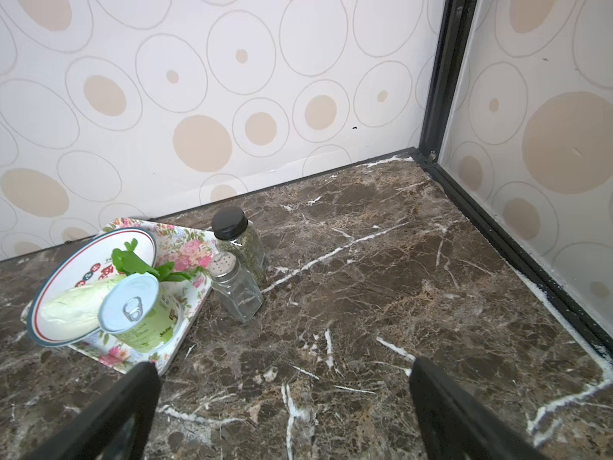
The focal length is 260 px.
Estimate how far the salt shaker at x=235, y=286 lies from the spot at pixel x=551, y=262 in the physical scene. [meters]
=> Approx. 0.405m.
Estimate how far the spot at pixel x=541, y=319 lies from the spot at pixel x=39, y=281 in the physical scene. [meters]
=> Approx. 0.738m.
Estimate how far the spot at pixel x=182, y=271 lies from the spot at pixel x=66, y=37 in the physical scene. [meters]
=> Approx. 0.340m.
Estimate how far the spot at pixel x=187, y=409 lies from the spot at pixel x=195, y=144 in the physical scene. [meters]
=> Approx. 0.385m.
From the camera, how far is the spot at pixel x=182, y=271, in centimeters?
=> Approx. 38.7cm.
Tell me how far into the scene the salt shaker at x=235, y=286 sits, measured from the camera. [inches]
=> Approx. 11.1in.
